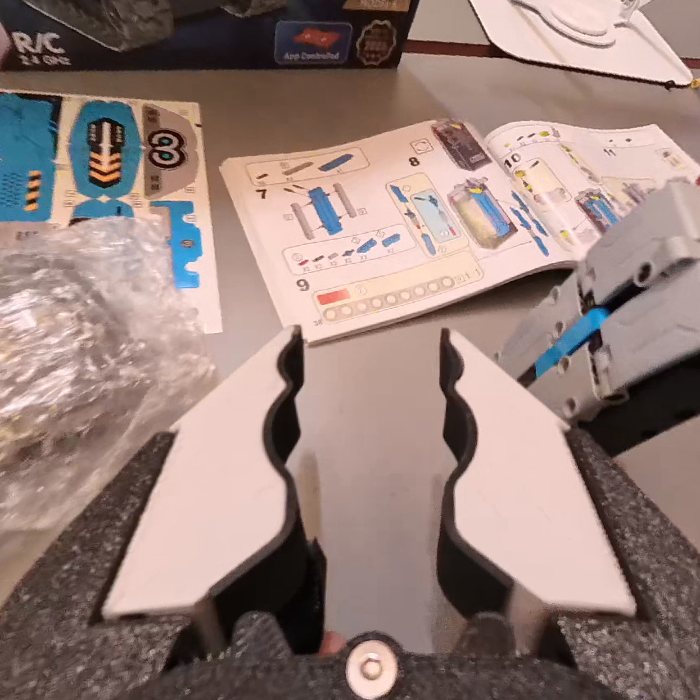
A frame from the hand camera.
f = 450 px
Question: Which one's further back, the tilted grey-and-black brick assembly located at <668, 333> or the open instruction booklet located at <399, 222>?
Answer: open instruction booklet

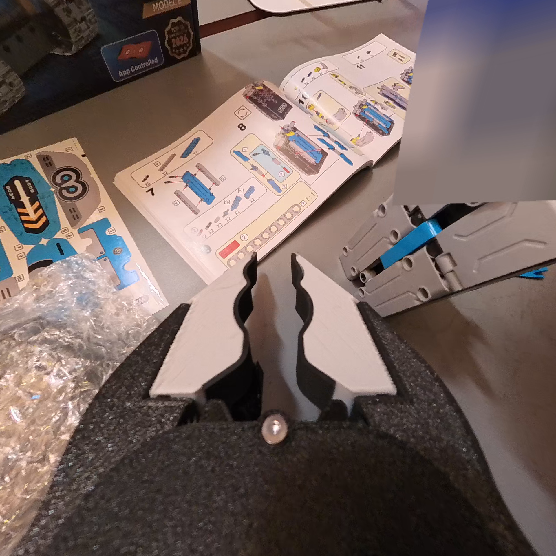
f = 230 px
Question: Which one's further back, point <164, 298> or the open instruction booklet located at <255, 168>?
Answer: open instruction booklet located at <255, 168>

